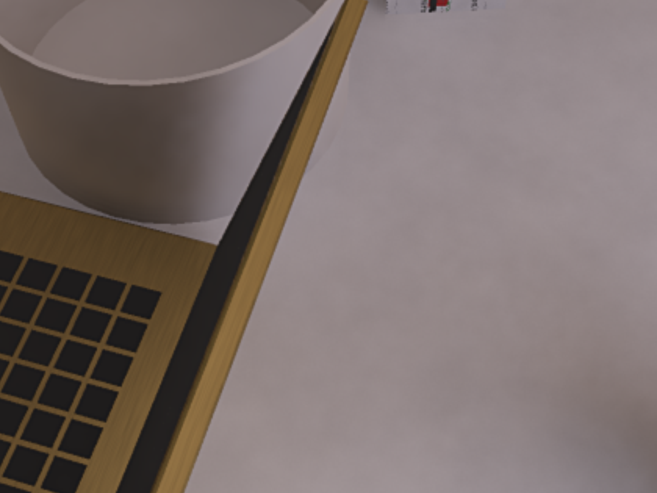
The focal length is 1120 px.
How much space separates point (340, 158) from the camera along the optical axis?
61.8cm

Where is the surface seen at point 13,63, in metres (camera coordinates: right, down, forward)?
(-0.148, -0.086, 0.516)

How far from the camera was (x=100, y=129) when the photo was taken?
0.528 metres

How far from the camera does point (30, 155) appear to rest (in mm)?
612

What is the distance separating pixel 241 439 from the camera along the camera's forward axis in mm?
527

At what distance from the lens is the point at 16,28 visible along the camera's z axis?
62.9cm

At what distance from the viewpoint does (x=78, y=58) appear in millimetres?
654

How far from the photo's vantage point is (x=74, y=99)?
0.513m

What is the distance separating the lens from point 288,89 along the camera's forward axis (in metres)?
0.538

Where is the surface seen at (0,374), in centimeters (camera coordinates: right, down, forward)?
(-15.7, 6.1, 53.0)

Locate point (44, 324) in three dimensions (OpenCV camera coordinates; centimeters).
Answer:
(-14.0, 3.9, 54.5)

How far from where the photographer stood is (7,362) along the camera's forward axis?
21.02 inches
